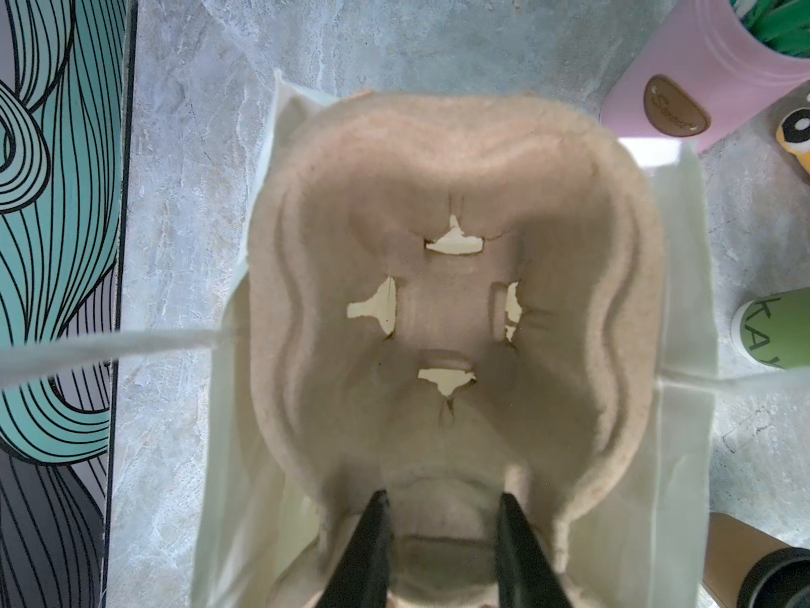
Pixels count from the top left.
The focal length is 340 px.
<question>which way would the pink tumbler have to go, left or right, to be in the middle of the frame horizontally?
a. right
b. left</question>
<answer>b. left</answer>
<question>With the gripper camera fixed, should the brown tag be shifted right or left to centre it horizontally?
a. right
b. left</question>
<answer>b. left</answer>
